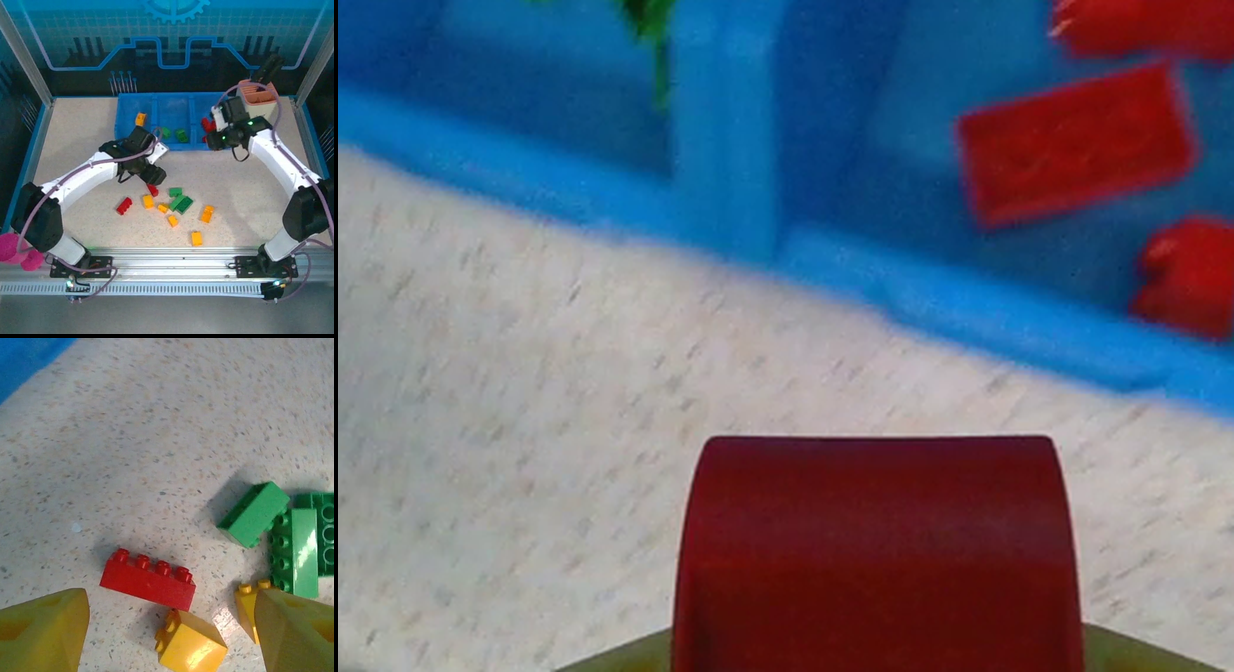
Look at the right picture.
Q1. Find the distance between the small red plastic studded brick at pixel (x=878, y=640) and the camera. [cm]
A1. 7.1 cm

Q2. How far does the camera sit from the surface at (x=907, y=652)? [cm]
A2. 7.1 cm

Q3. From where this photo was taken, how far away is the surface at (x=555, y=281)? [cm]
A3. 30.8 cm

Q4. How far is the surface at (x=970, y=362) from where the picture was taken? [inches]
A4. 11.1 in

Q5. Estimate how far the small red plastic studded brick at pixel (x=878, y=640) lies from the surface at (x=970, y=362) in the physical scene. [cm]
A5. 21.6 cm

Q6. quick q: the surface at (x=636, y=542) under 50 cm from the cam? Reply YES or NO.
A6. YES

